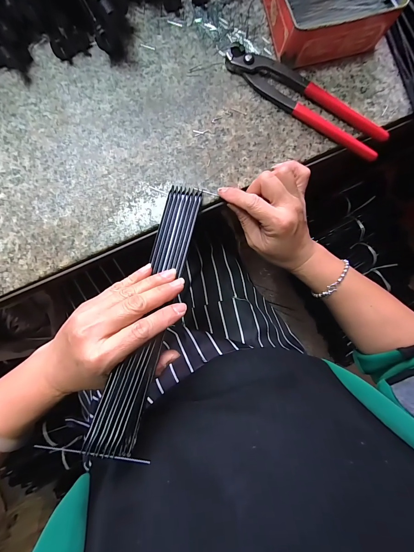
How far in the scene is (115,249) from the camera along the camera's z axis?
28.9 cm

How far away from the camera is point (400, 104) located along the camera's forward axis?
0.29 metres

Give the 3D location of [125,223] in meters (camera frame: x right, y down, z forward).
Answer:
(-0.092, -0.059, 0.285)

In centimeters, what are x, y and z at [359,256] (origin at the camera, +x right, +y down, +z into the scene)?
(53.3, -6.8, 89.4)

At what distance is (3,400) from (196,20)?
1.411 ft

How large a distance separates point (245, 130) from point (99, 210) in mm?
188

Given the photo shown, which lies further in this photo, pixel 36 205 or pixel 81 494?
pixel 36 205

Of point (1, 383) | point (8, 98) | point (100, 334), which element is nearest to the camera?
point (100, 334)

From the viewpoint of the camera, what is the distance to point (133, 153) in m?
0.28

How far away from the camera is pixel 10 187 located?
0.917 ft

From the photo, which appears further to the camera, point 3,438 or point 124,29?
point 124,29

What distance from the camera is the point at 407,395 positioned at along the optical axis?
0.837ft

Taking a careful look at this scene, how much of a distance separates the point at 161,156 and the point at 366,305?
11.44 inches

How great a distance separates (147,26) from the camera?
283mm

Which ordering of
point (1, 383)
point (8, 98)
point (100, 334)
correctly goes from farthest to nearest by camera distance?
point (8, 98)
point (1, 383)
point (100, 334)

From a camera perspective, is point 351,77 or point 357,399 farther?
point 351,77

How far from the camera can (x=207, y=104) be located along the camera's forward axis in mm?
286

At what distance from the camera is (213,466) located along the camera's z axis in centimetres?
19.4

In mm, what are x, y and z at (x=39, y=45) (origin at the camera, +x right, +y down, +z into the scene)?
(-183, -251, 278)

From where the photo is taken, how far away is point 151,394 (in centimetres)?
33.9

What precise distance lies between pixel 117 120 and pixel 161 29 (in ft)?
0.37

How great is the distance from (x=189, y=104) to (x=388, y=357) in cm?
36.8

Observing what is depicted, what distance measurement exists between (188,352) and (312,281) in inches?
7.85
